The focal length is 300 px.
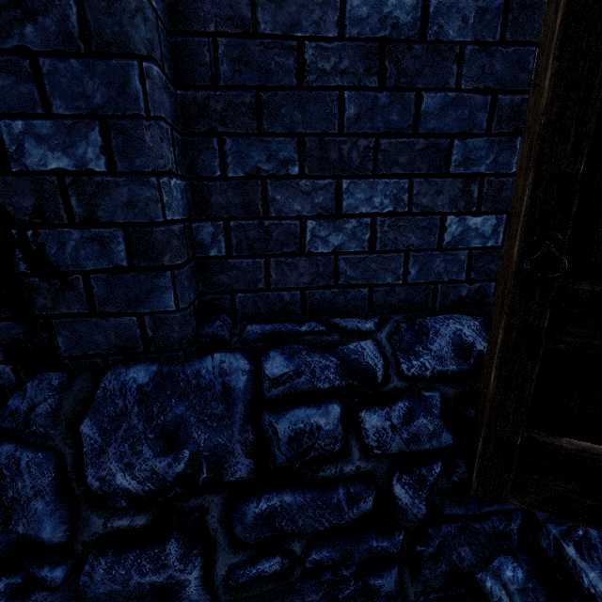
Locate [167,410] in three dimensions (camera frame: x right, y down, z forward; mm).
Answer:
(-540, 444, 1221)

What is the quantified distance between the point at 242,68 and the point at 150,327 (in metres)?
1.21

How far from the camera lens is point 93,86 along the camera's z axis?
1.05 m

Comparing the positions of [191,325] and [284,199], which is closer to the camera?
[191,325]

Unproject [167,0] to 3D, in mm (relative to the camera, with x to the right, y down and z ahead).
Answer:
(-542, -1225, 1227)

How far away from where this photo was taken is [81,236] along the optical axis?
118 cm

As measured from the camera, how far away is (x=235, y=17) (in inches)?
49.8

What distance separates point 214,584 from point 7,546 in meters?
0.78

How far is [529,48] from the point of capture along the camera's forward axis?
1408 mm

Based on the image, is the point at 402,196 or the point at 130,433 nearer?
the point at 130,433

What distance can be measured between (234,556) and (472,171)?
2.07m

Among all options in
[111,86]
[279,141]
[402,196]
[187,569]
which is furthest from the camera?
[402,196]

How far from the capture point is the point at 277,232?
1.54m

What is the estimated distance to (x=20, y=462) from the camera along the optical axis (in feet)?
3.72

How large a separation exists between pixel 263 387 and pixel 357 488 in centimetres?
58

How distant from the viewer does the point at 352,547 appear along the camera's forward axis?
4.20 ft

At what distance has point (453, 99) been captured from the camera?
1.44m

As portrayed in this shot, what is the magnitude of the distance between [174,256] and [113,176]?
1.17 ft

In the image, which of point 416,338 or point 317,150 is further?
point 416,338

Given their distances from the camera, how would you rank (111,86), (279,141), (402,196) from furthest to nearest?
1. (402,196)
2. (279,141)
3. (111,86)

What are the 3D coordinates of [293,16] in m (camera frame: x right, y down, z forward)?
(-0.03, -1.21, 1.28)

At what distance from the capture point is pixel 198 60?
129 cm

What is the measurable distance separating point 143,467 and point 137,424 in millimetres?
155
